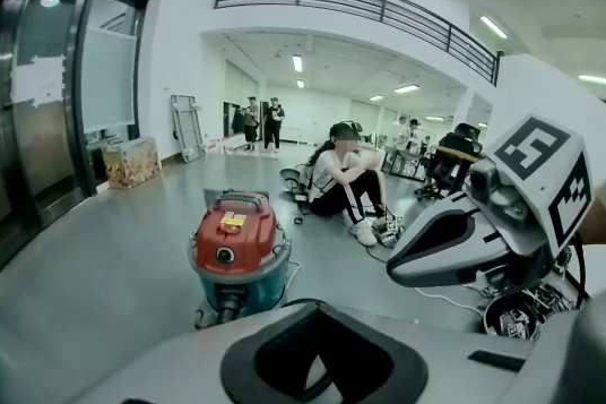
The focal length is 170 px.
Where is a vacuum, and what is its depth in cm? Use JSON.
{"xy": [239, 249], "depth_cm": 39.2}
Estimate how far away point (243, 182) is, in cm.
192.4
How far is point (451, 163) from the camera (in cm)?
181.9
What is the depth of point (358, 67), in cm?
355.0
